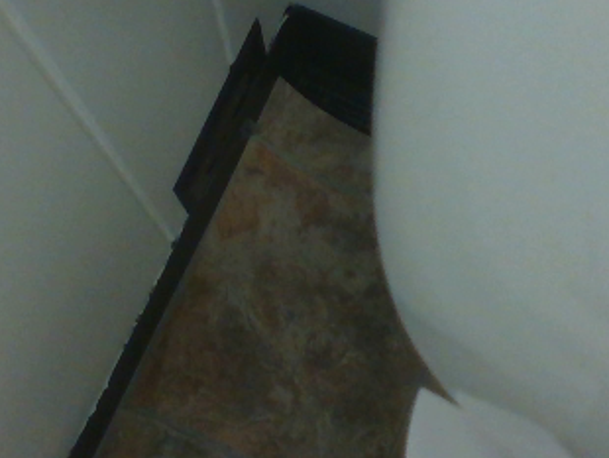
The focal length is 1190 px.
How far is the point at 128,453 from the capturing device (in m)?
0.82

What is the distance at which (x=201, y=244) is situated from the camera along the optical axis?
849 mm

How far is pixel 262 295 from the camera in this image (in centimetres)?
84.6

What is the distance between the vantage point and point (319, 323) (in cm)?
84.2

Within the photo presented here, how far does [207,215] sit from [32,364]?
0.814 ft

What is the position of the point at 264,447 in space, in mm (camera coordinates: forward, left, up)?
(825, 28, -148)

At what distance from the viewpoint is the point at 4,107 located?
455 mm

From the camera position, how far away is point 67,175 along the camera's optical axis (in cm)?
54.9

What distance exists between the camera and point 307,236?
0.86 m

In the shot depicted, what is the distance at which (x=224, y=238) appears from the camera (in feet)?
2.80

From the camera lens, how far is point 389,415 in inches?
32.69

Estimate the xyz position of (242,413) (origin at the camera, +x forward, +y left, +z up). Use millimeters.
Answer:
(829, 43, -127)

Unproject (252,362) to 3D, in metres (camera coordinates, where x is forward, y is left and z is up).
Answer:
(0.836, 0.036, -0.093)
